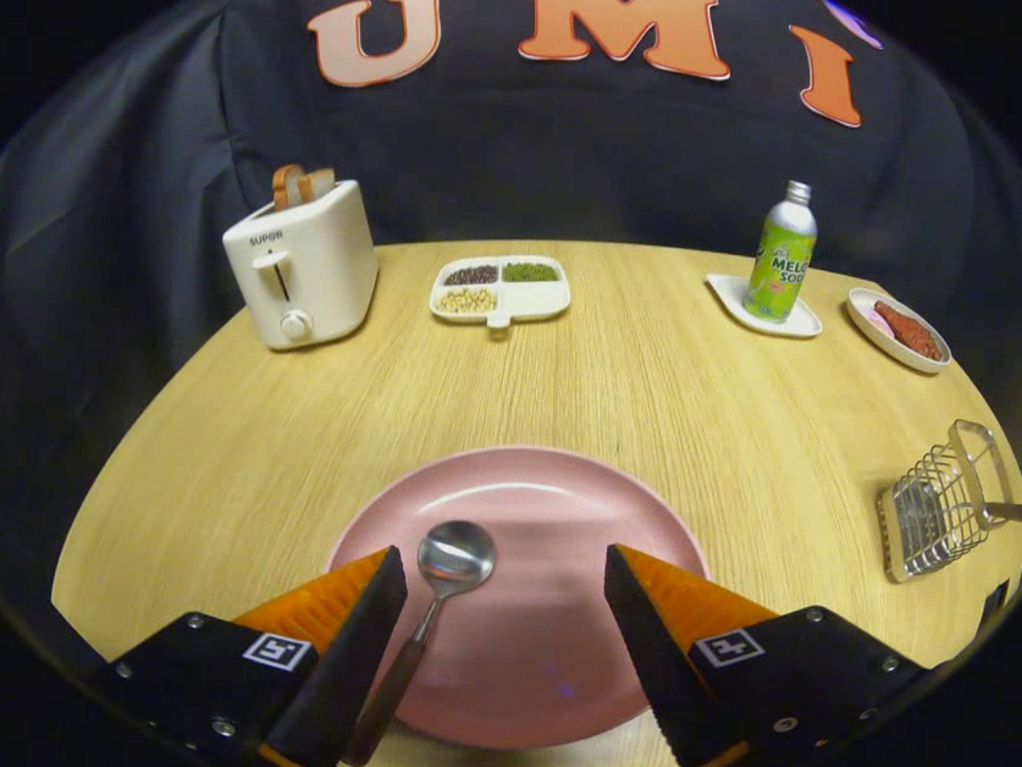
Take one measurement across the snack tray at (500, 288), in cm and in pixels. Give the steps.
Physical size ≈ 16.8 cm
Edge pixels: (430, 296), (569, 288)
Size in pixels = √((569 - 430)² + (296 - 288)²) = 139 px
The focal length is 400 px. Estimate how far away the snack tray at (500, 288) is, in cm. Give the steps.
Depth = focal length × physical size / size in pixels = 400 × 16.8 / 139 = 48.3 cm
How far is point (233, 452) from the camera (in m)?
0.298
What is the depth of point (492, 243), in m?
0.651
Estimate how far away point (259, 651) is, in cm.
6.0
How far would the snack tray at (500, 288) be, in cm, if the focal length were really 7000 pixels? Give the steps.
Depth = focal length × physical size / size in pixels = 7000 × 16.8 / 139 = 846.0 cm
